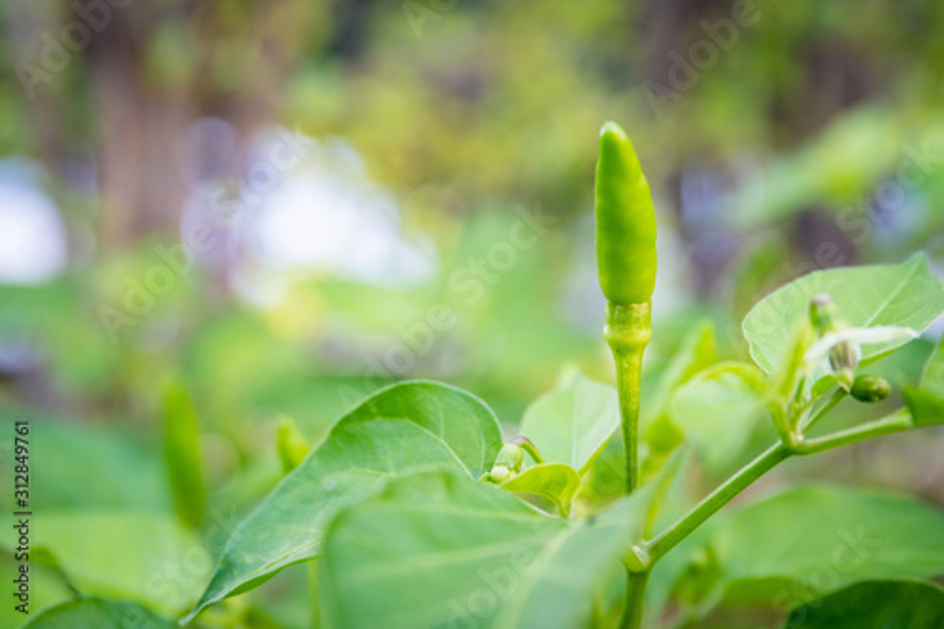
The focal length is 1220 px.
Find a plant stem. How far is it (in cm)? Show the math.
Position in the image: (629, 373)
Endpoints: (627, 305), (631, 492)
Size in the image = √((631 - 627)² + (492 - 305)²) = 187 px
Actual size ≈ 2.9 cm
Depth = focal length × actual size / size in the image = 1220 × 2.9 / 187 = 18.9 cm
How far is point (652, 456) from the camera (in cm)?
23.0
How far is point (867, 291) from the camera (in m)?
0.197
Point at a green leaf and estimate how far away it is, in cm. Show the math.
Position in the image: (357, 473)
Endpoints: (195, 609), (474, 397)
Size in the image = √((474 - 195)² + (609 - 397)²) = 350 px
Actual size ≈ 5.4 cm
Depth = focal length × actual size / size in the image = 1220 × 5.4 / 350 = 18.8 cm
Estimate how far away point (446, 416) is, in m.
0.192
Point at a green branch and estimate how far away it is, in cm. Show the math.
Position in the image: (716, 501)
Endpoints: (650, 554), (786, 446)
Size in the image = √((786 - 650)² + (554 - 446)²) = 174 px
Actual size ≈ 2.5 cm
Depth = focal length × actual size / size in the image = 1220 × 2.5 / 174 = 17.5 cm
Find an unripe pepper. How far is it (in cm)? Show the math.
Position in the image: (625, 274)
Endpoints: (614, 123), (633, 490)
Size in the image = √((633 - 614)² + (490 - 123)²) = 367 px
Actual size ≈ 5.6 cm
Depth = focal length × actual size / size in the image = 1220 × 5.6 / 367 = 18.6 cm
